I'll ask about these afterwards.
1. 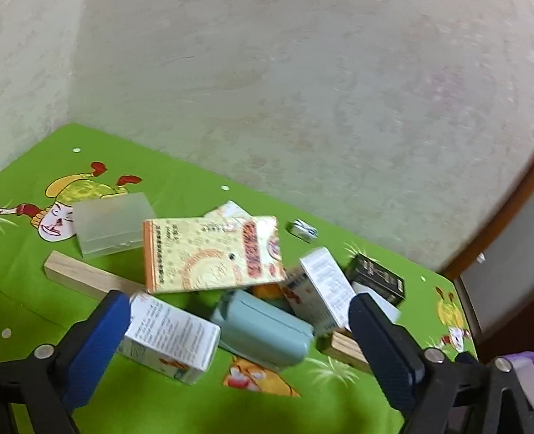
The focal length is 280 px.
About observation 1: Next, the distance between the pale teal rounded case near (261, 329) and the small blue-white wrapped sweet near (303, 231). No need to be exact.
roughly 0.20 m
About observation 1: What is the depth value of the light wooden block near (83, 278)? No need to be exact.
roughly 0.18 m
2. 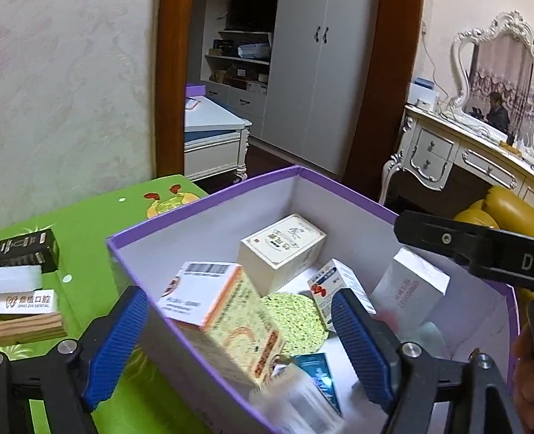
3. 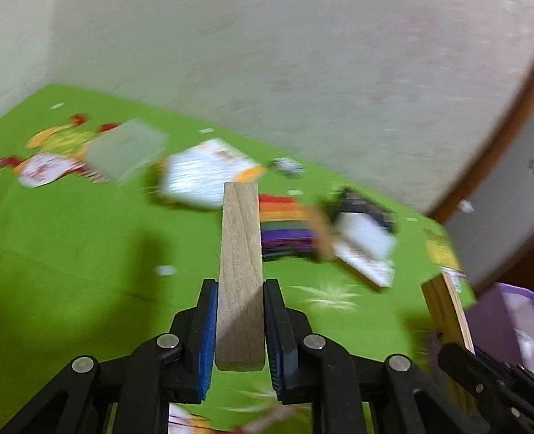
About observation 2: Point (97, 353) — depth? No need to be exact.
roughly 0.06 m
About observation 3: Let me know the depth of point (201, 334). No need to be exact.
roughly 0.08 m
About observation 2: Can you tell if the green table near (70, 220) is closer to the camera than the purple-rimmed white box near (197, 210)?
no
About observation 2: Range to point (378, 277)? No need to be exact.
roughly 0.31 m
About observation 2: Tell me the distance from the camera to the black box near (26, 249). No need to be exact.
roughly 0.23 m
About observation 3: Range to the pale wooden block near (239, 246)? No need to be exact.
roughly 0.13 m
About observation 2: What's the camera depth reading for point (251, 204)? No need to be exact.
roughly 0.30 m
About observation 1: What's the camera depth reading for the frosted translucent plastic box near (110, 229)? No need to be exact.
roughly 0.23 m
